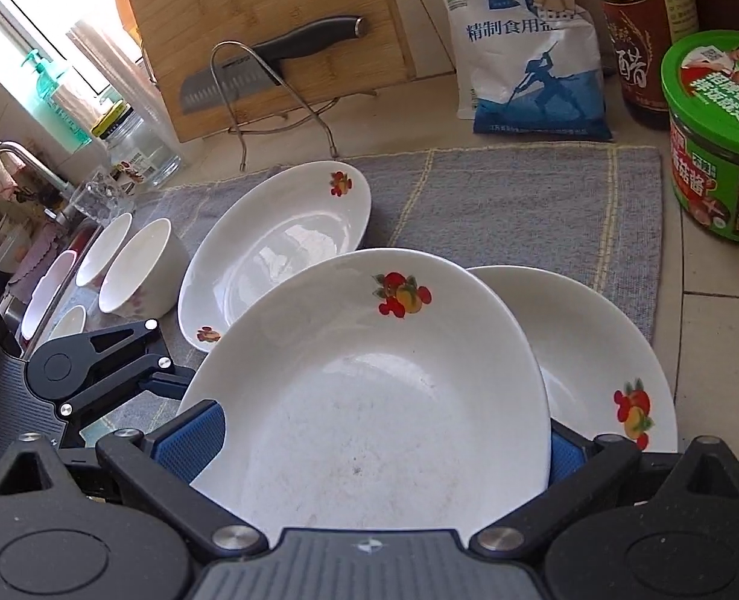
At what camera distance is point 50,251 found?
109.9cm

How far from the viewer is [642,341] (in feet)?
0.517

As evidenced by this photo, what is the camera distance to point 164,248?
1.237 feet

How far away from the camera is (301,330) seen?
19.1 centimetres

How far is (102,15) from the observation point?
1.542ft

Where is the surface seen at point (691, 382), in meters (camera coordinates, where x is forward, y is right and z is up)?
(0.168, 0.150, -0.038)

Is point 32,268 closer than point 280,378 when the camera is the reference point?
No

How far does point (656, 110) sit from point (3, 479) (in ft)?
1.180

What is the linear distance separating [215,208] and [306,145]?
0.416 ft

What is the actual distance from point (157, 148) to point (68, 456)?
0.665 metres

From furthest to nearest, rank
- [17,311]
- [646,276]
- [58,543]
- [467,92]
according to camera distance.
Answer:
[17,311], [467,92], [646,276], [58,543]

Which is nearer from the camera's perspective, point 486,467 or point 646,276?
point 486,467

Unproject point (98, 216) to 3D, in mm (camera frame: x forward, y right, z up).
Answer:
(612, -430, 134)

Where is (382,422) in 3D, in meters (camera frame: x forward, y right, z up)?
(0.162, 0.005, -0.045)

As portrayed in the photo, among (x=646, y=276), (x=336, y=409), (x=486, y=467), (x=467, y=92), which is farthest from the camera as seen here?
(x=467, y=92)

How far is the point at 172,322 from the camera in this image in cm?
40.0

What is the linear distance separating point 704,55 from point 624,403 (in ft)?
0.623

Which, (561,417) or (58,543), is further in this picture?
(561,417)

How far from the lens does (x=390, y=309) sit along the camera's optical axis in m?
0.172

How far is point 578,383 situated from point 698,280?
0.298 feet

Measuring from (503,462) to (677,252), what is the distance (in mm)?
174

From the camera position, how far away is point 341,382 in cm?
18.0

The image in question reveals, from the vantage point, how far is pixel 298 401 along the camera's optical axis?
0.187 m
